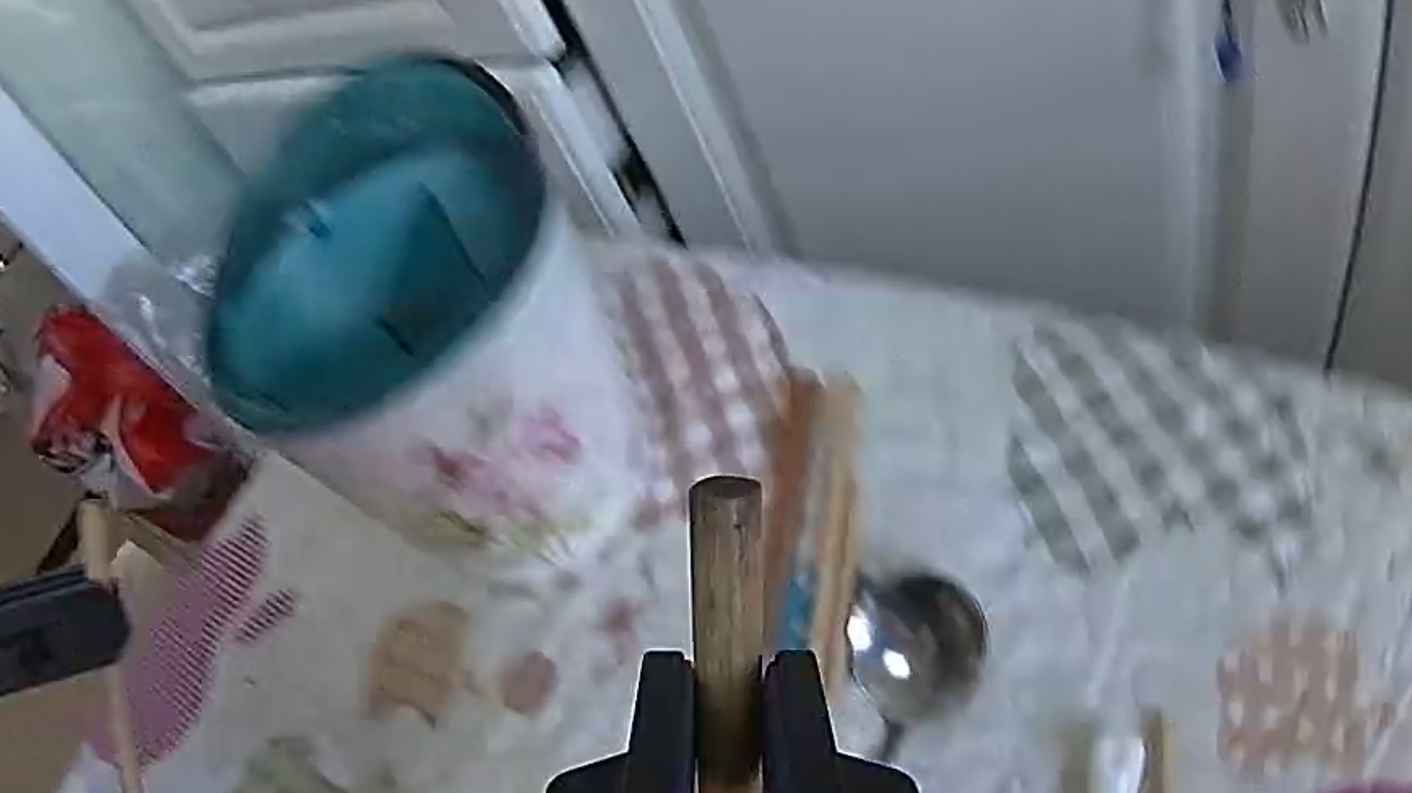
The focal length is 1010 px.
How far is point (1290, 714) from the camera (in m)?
0.23
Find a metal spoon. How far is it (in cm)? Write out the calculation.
Location: (917, 629)
Endpoints: (852, 672), (984, 656)
Size in the image = √((984 − 852)² + (672 − 656)²) = 133 px
Physical size ≈ 3.7 cm
Distance = focal length × physical size / size in the image = 1010 × 3.7 / 133 = 28.1 cm
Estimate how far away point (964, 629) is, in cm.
26.5
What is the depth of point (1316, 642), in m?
0.24
